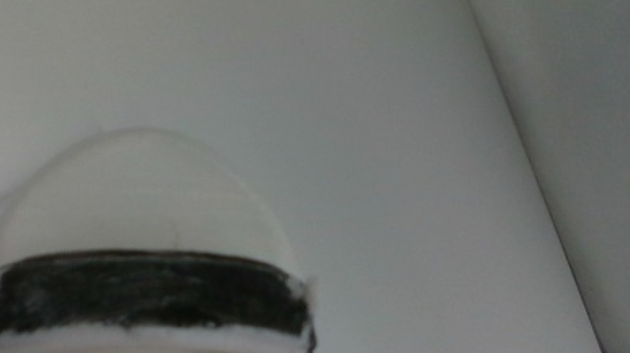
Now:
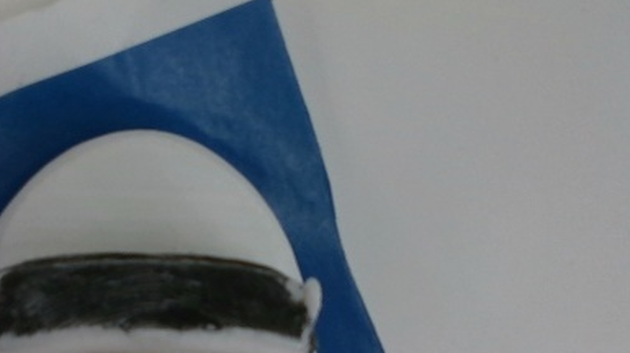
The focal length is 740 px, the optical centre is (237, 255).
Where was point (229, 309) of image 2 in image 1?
moved
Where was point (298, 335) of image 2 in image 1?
on the gripper
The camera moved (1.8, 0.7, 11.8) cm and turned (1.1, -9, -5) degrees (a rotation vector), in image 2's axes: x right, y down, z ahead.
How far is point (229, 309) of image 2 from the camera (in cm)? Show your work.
In image 1: it moved, so can't triangulate
Estimated depth: about 12.5 cm
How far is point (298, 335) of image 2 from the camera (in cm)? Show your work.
In image 1: it moves with the camera, so can't triangulate
Estimated depth: about 13.2 cm
